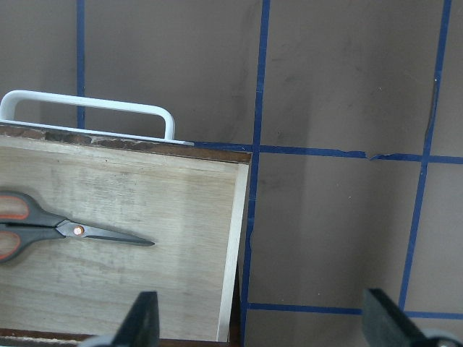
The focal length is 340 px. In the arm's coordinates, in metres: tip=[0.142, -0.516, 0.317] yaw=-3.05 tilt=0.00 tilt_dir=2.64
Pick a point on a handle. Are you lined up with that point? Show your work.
Handle: at (15, 238)
Going straight down, the gripper lands at: (246, 214)
Error right in the picture ≈ -0.246 m
Error up in the picture ≈ -0.024 m
Picture right, in the arm's axes = (cos(yaw), sin(yaw)) = (cos(-3.05), sin(-3.05)) = (-0.996, -0.091)
Picture up, in the arm's axes = (-sin(yaw), cos(yaw)) = (0.091, -0.996)
Move = error right × picture right + error up × picture up = -0.246 × (-0.996, -0.091) + (-0.024) × (0.091, -0.996) = (0.243, 0.046) m
Goal = tip + move = (0.142, -0.516) + (0.243, 0.046) = (0.385, -0.470) m
Distance to move = √(0.243² + 0.046²) = 0.247 m
Lined up (within 0.02 m)? 0.247 ≥ 0.02, so no
